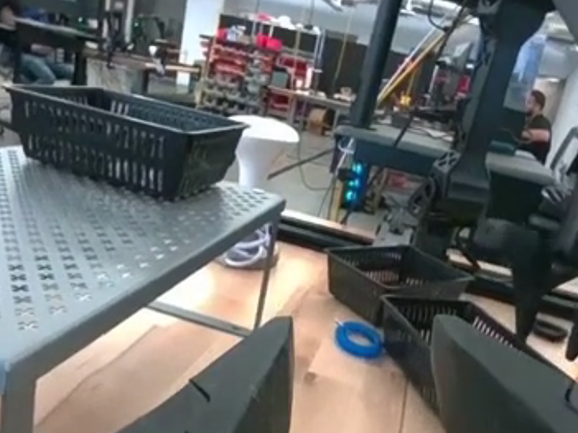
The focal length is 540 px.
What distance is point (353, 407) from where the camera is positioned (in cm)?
41.8

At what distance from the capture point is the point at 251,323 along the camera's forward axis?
0.528m

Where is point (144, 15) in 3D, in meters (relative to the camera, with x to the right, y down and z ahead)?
(-1.054, -1.464, 4.031)

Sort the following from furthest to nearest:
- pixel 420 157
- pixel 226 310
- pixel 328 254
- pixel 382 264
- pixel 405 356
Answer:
pixel 420 157
pixel 382 264
pixel 328 254
pixel 226 310
pixel 405 356

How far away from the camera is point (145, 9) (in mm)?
4023

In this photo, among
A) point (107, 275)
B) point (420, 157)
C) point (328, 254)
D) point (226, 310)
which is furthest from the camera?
point (420, 157)

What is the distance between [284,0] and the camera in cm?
381.3

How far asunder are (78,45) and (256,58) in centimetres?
120.0

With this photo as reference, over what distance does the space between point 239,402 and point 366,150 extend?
1130 millimetres

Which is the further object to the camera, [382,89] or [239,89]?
[239,89]

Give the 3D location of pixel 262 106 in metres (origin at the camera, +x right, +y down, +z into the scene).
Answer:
(-0.184, -0.790, 3.910)

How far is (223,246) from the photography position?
0.349 metres

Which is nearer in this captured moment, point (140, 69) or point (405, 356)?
point (405, 356)

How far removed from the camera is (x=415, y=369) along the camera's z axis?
46.6 centimetres

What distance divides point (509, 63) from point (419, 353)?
0.390m

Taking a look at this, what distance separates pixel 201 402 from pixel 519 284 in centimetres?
46.2

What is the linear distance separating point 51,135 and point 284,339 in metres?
0.383

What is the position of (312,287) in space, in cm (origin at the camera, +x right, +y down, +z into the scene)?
(2.8, 8.6, 64.2)

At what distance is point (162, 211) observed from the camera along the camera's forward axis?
372 millimetres

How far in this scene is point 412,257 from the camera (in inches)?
28.71

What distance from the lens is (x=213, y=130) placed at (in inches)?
16.52

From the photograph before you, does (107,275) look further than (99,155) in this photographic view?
No

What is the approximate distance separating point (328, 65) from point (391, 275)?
3.287m
